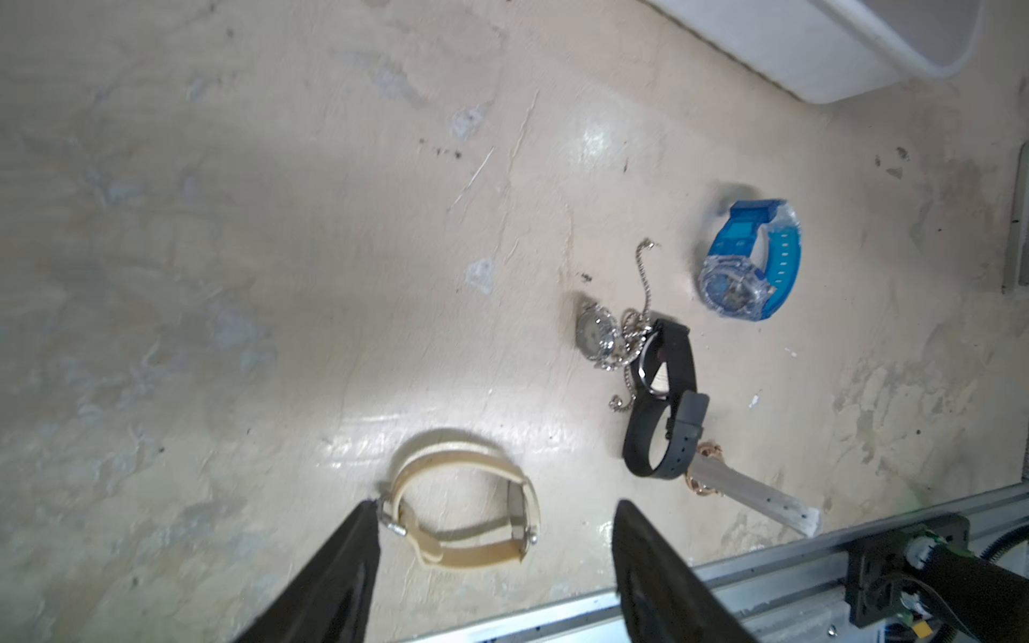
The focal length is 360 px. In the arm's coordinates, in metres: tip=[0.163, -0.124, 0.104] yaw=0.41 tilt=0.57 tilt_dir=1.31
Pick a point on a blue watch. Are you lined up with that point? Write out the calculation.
Blue watch: pixel (745, 291)
Spot straight below the gripper: (430, 415)
Gap right in the image ~ 0.176 m
Gap up in the image ~ 0.056 m
Image right, in the arm's axes = (cos(yaw), sin(yaw)) = (cos(0.41), sin(0.41)) = (0.917, 0.399)
Image up, in the arm's axes = (-sin(yaw), cos(yaw)) = (-0.399, 0.917)
Move = gap right * image right + gap up * image up = 0.176 * (0.917, 0.399) + 0.056 * (-0.399, 0.917) = (0.139, 0.122) m
Target = tip + move = (0.163, -0.124) + (0.139, 0.122) = (0.302, -0.002) m
Length of the move = sqrt(0.139**2 + 0.122**2) = 0.185 m
Lined up (within 0.02 m)? 0.185 >= 0.02, so no
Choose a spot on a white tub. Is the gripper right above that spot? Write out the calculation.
White tub: pixel (834, 50)
Spot straight below the gripper: (430, 415)
Gap right in the image ~ 0.205 m
Gap up in the image ~ 0.175 m
Image right, in the arm's axes = (cos(yaw), sin(yaw)) = (cos(0.41), sin(0.41)) = (0.917, 0.399)
Image up, in the arm's axes = (-sin(yaw), cos(yaw)) = (-0.399, 0.917)
Move = gap right * image right + gap up * image up = 0.205 * (0.917, 0.399) + 0.175 * (-0.399, 0.917) = (0.118, 0.242) m
Target = tip + move = (0.163, -0.124) + (0.118, 0.242) = (0.281, 0.118) m
Length of the move = sqrt(0.118**2 + 0.242**2) = 0.269 m
Lined up (within 0.02 m)? 0.269 >= 0.02, so no
